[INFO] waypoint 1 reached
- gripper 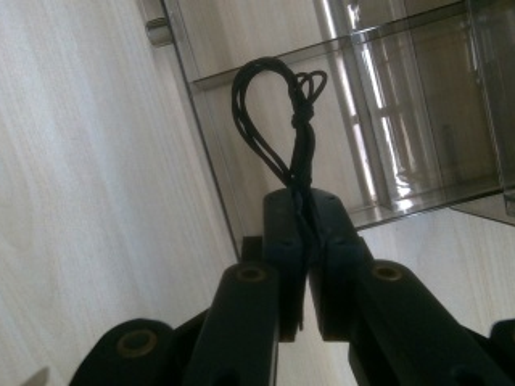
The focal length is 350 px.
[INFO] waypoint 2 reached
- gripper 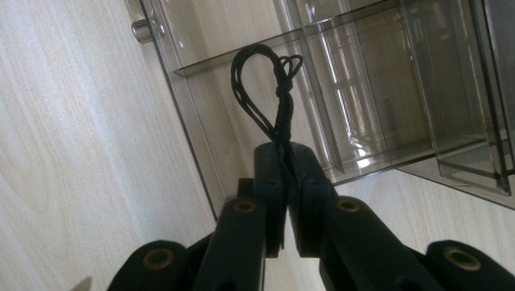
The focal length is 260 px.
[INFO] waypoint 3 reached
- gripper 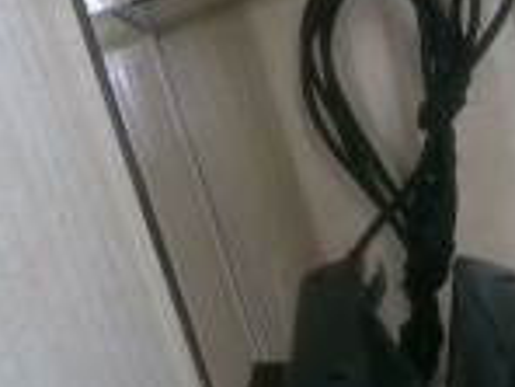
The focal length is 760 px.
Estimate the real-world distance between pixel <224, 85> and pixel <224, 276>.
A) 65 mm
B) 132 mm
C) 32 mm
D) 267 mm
C) 32 mm
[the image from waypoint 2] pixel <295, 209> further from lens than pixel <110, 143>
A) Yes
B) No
B) No
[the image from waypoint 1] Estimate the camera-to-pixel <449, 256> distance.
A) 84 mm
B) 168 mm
B) 168 mm
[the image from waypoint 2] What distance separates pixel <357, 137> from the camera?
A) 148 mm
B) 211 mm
A) 148 mm
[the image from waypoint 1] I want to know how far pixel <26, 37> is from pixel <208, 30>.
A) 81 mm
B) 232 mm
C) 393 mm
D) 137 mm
A) 81 mm
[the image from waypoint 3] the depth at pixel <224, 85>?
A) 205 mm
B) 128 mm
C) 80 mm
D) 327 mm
B) 128 mm
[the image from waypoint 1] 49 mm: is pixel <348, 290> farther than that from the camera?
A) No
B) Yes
B) Yes
